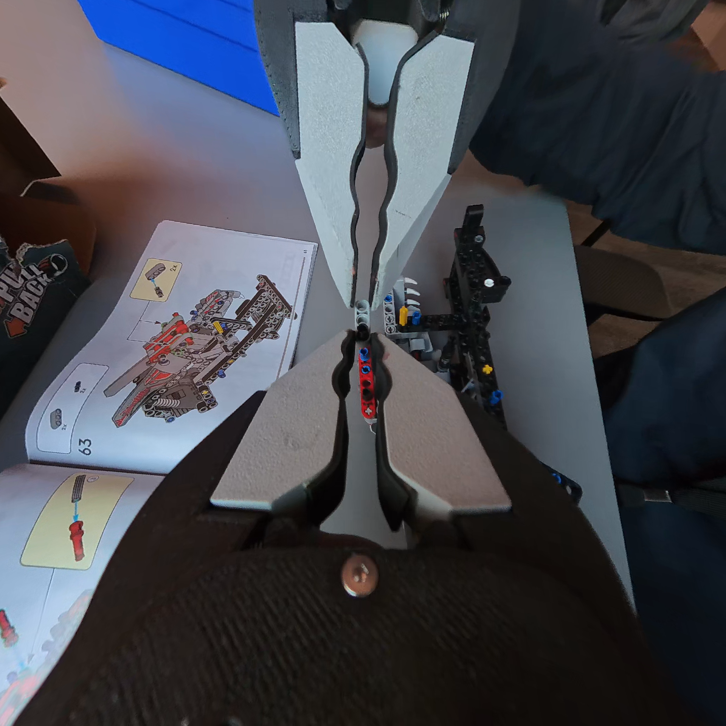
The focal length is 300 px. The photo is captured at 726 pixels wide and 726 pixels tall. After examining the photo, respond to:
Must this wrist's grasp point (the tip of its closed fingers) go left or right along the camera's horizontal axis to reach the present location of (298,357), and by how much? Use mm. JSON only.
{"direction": "left", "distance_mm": 45}

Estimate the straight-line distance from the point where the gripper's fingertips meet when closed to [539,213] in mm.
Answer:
282

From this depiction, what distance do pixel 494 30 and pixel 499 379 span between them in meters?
0.18

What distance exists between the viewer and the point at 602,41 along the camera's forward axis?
213 mm

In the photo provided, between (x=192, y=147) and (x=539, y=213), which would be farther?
(x=539, y=213)

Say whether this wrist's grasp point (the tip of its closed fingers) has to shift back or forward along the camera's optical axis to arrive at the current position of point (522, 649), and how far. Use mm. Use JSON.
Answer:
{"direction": "back", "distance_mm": 110}

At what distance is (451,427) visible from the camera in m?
0.08

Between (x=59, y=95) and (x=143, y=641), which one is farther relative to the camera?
(x=59, y=95)

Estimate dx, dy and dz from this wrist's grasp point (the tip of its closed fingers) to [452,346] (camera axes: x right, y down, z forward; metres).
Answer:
(0.054, 0.005, 0.030)

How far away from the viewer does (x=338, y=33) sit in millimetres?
106

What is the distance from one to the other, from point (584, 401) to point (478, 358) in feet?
0.41

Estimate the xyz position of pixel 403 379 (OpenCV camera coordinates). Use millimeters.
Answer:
(13, 6, 100)

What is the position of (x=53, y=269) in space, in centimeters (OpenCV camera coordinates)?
(-18.6, -5.6, 18.3)

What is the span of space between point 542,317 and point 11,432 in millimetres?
368

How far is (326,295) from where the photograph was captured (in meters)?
0.24

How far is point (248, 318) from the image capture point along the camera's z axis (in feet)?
0.72

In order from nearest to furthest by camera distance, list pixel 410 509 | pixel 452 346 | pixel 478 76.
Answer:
pixel 410 509, pixel 478 76, pixel 452 346

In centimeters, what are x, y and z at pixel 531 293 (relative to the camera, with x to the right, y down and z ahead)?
(14.7, -6.1, 26.6)

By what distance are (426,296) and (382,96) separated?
137mm

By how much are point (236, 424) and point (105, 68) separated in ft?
1.59

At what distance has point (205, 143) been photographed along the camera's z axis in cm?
29.8

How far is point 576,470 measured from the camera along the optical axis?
20.3 centimetres

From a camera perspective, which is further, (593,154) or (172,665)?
(593,154)

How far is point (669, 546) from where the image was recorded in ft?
0.69

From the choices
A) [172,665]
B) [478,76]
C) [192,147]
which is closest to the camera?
[172,665]

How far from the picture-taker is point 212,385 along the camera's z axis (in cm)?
18.8

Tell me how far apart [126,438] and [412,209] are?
7.36 inches
